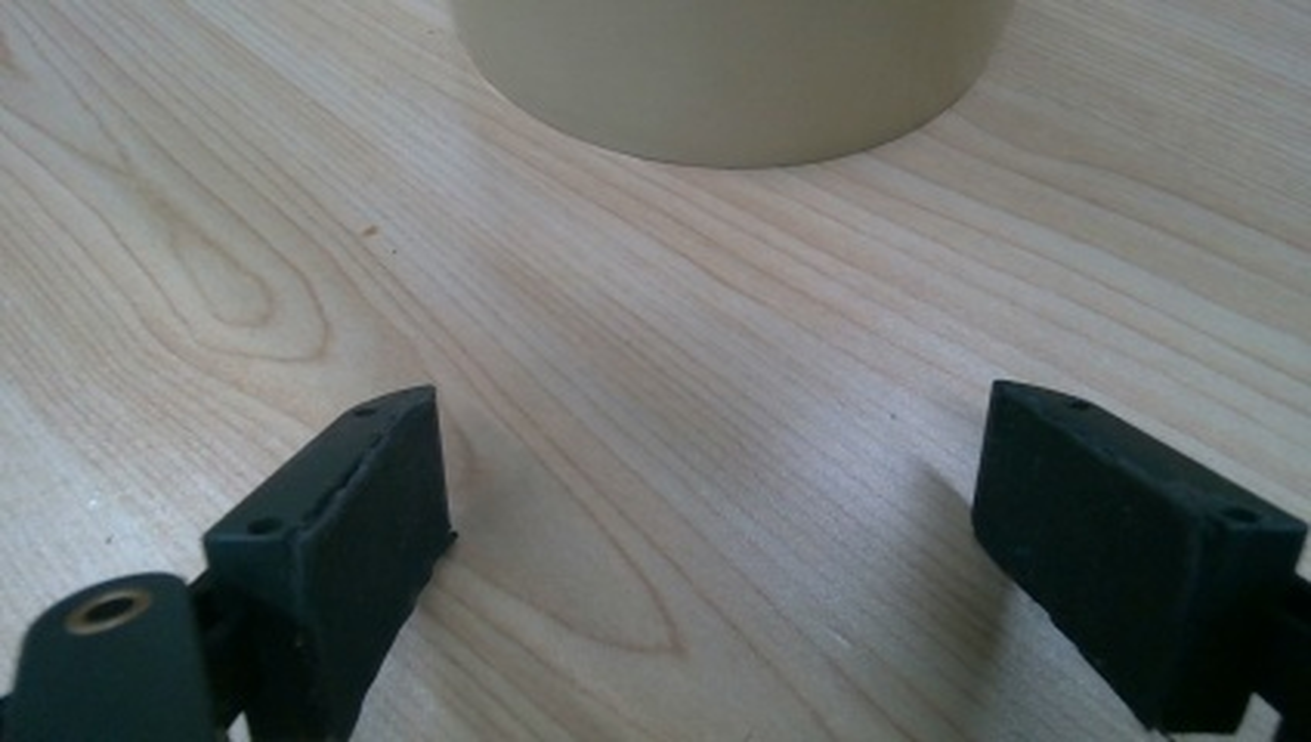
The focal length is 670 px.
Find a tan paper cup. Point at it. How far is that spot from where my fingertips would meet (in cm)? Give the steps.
Where the fingertips would meet: at (707, 409), depth ≈ 11.2 cm
Tan paper cup: at (731, 85), depth ≈ 12.0 cm
Ahead = object depth - fingertip depth = 12.0 - 11.2 = 0.8 cm
Right of the fingertips ≈ 0.5 cm
Down from the fingertips ≈ -5.8 cm
Distance = √(ahead² + right² + down²) = √(0.8² + 0.5² + (-5.8)²) = 5.9 cm
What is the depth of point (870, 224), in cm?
13.0
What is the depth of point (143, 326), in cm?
11.8
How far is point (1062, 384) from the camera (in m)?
0.112
